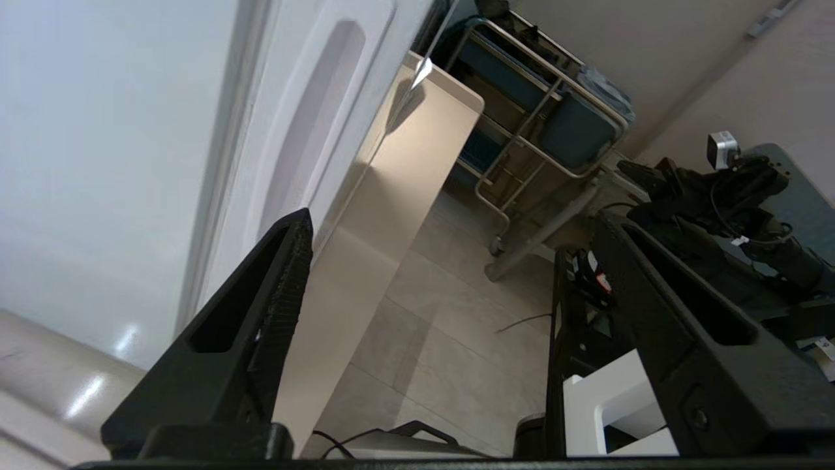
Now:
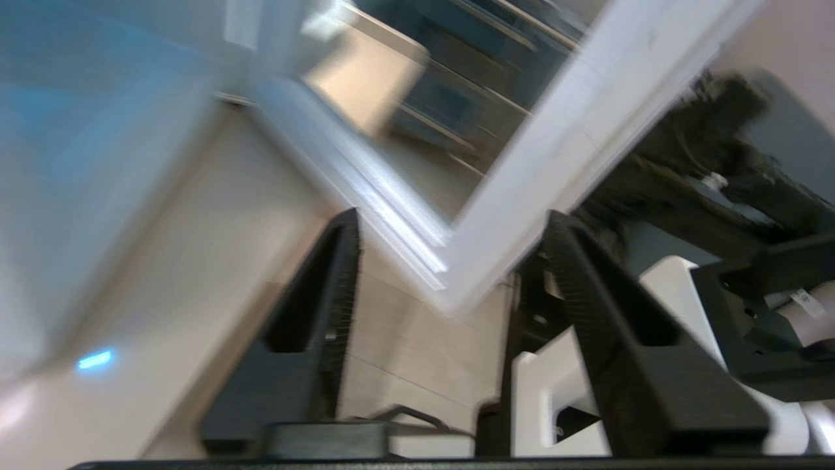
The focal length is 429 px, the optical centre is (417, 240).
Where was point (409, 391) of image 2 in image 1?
[422, 415]
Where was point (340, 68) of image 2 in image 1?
[410, 116]
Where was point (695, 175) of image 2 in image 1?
[723, 235]
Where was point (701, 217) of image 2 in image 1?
[726, 272]
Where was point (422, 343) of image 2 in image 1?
[436, 370]
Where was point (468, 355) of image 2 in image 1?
[478, 385]
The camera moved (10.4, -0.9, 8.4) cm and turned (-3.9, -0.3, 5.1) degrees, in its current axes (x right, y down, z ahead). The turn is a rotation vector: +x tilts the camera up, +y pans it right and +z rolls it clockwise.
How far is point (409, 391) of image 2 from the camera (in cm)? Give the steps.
Same point in image 1: (422, 415)
Lens distortion: small
With the camera's turn undone = (422, 415) rotated by (3.9, 0.3, -5.1) degrees = (438, 381)
Parallax in x = 438 - 409 = 29 px
Pixels from centre = 438 - 417 = 21 px
Depth = (focal length × move right - pixels from centre × move ahead) / parallax = (429 × 10.4 - 21 × 8.4) / 29 = (4461.6 - 176.4) / 29 = 4285.2 / 29 = 147.8 cm
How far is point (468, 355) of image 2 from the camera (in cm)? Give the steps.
Same point in image 1: (478, 385)
Lens distortion: small
With the camera's turn undone = (478, 385) rotated by (3.9, 0.3, -5.1) degrees = (490, 347)
Parallax in x = 490 - 468 = 22 px
Pixels from centre = 490 - 417 = 73 px
Depth = (focal length × move right - pixels from centre × move ahead) / parallax = (429 × 10.4 - 73 × 8.4) / 22 = (4461.6 - 613.2) / 22 = 3848.4 / 22 = 174.9 cm
